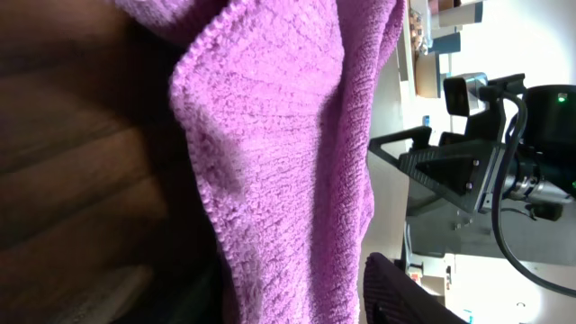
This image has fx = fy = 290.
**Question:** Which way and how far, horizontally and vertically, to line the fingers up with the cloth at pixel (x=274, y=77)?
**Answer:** left 0.005 meters / up 0.052 meters

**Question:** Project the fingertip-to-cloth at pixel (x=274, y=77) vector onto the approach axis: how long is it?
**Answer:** about 0.046 meters

